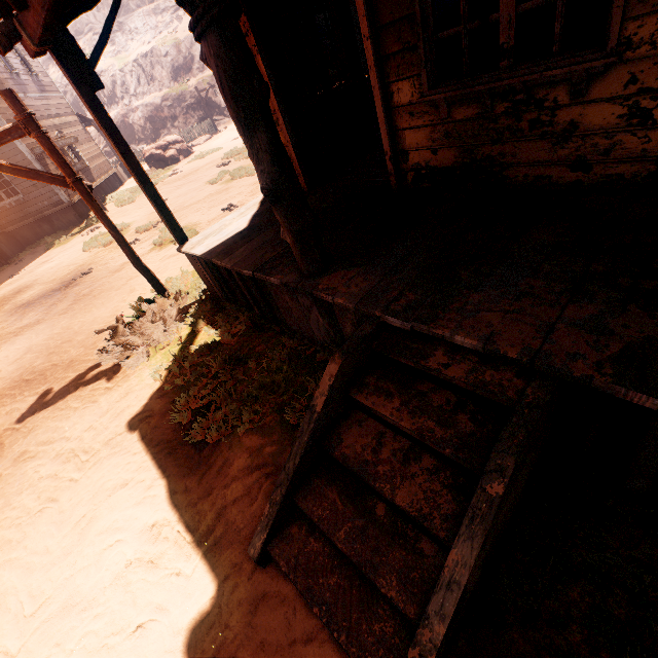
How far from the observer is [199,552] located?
2.54 meters

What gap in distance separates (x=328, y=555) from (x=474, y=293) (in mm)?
1967

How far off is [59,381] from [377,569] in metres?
5.73

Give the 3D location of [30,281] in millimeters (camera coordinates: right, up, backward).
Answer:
(-9454, 1513, -10414)

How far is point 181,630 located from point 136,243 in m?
10.2

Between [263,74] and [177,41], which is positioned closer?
[263,74]

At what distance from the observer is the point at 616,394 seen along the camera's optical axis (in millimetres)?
1506

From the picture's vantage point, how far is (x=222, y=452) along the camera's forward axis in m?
3.19

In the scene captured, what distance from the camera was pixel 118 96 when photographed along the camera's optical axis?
30656 millimetres

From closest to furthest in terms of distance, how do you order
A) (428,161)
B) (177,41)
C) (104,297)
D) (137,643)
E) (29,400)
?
1. (137,643)
2. (428,161)
3. (29,400)
4. (104,297)
5. (177,41)

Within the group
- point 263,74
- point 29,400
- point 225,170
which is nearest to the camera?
point 263,74

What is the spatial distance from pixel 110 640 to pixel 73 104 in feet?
148

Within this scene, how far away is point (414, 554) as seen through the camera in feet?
6.05

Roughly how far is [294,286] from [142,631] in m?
2.80

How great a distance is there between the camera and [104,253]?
10320 mm

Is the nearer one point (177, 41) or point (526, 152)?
point (526, 152)

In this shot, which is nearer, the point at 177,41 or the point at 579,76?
the point at 579,76

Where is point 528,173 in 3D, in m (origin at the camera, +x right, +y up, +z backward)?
(1.79, 1.40, -2.95)

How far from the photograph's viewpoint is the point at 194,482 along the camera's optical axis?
302 centimetres

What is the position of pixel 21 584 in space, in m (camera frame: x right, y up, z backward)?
(-2.65, -2.20, -2.83)

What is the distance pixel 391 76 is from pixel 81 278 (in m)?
9.57

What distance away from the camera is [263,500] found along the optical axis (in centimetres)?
270

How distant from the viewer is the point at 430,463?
2021 millimetres
